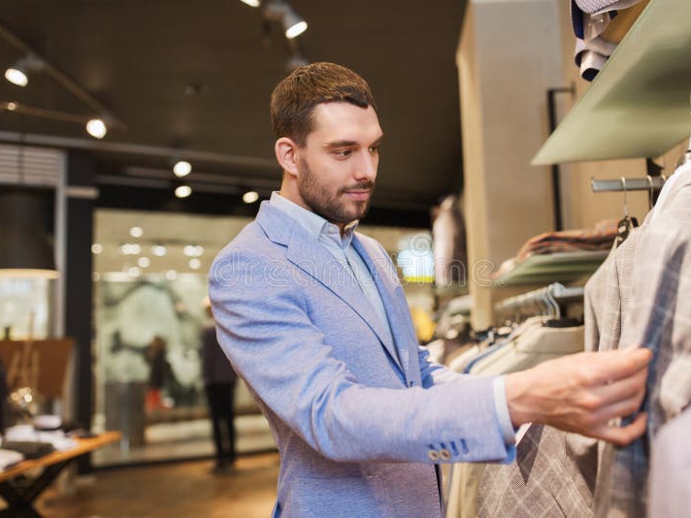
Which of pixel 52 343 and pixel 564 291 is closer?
pixel 564 291

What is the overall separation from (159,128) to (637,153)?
632 centimetres

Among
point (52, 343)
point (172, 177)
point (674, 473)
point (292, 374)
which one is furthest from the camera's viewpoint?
point (172, 177)

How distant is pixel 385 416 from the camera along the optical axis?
1014mm

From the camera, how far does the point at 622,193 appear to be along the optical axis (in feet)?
8.66

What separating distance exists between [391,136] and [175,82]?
2620mm

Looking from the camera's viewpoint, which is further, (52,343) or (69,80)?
(52,343)

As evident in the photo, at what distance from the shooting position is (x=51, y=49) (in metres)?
5.29

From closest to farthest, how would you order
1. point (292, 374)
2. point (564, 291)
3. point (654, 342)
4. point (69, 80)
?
1. point (654, 342)
2. point (292, 374)
3. point (564, 291)
4. point (69, 80)

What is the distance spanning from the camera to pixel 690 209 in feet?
3.15

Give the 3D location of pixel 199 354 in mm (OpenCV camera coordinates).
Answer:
(-1934, 1266, 9591)

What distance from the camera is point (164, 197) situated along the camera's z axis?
9.44 m

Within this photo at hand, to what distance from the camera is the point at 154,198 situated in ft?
30.7

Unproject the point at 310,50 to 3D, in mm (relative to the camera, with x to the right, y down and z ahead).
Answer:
(-262, -1545, 5355)

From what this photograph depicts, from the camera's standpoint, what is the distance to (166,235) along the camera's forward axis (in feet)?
31.5

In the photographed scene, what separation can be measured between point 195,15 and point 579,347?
3.57m

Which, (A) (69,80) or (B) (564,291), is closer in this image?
(B) (564,291)

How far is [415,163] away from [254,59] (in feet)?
13.2

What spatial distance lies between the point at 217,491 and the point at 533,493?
618 cm

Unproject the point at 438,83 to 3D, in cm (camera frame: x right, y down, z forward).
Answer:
(81, -153, 628)

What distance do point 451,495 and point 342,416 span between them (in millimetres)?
1233

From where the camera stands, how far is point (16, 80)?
15.9ft

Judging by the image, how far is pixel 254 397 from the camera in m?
1.34
